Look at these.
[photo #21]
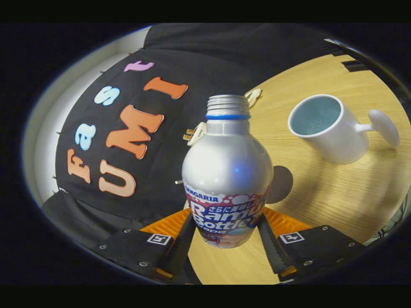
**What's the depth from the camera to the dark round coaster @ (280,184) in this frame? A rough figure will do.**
19 cm

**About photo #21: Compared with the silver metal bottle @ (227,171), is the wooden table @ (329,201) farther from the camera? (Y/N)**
Y

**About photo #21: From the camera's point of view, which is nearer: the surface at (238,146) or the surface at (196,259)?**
the surface at (238,146)

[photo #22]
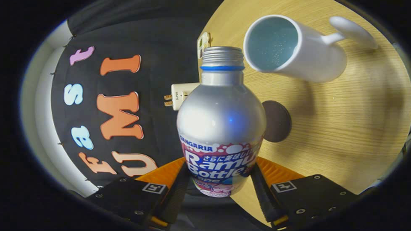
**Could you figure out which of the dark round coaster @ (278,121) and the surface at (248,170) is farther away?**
the dark round coaster @ (278,121)

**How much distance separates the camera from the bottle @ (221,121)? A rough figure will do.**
8 cm

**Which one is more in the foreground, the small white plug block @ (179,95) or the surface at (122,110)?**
the small white plug block @ (179,95)

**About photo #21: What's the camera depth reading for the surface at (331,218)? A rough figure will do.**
9 cm

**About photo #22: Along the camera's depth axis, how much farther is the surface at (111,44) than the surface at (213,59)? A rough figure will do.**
43 cm

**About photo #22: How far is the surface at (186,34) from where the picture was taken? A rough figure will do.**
59 cm

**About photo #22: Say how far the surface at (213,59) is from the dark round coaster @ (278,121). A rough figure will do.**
15 cm

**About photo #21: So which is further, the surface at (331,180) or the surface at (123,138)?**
the surface at (123,138)

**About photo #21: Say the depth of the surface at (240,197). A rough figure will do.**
8 cm

